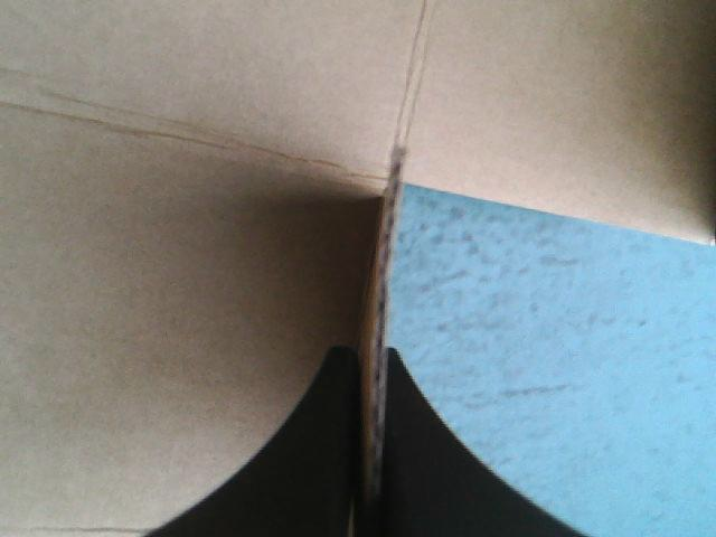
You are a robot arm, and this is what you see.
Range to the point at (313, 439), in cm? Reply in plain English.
The depth is 8.2 centimeters.
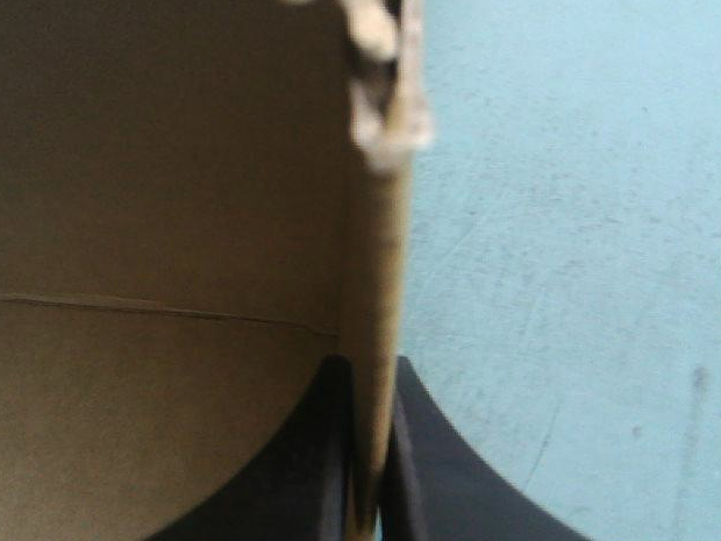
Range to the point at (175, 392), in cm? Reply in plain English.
The depth is 20.6 centimeters.
